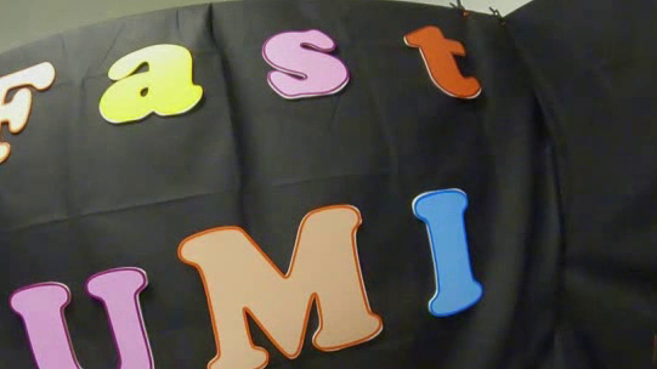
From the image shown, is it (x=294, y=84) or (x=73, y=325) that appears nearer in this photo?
(x=73, y=325)

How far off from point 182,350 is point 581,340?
3.246ft

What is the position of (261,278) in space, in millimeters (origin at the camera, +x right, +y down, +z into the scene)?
(-124, 200, 699)

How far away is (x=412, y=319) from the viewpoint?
0.764 m

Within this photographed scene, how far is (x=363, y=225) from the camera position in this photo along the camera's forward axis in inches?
31.77

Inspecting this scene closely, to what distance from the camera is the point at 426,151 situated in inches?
36.56

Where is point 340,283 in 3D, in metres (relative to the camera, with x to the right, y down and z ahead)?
(0.026, 0.216, 0.733)

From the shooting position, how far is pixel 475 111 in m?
1.041

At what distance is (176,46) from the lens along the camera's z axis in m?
0.898

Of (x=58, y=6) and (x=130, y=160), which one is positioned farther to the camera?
(x=58, y=6)

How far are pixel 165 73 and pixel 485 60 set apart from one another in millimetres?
892

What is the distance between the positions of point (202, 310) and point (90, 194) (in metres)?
0.364

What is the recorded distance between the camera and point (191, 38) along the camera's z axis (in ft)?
3.028

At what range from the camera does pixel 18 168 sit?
680 mm

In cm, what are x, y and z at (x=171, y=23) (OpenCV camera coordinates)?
(-39.6, -53.3, 93.8)

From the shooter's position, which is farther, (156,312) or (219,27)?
(219,27)

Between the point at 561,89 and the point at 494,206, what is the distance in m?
0.461

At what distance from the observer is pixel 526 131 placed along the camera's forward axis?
990mm

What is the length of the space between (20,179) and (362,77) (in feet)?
2.810

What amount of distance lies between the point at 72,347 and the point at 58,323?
0.062 m

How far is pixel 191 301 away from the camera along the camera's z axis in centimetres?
66.5
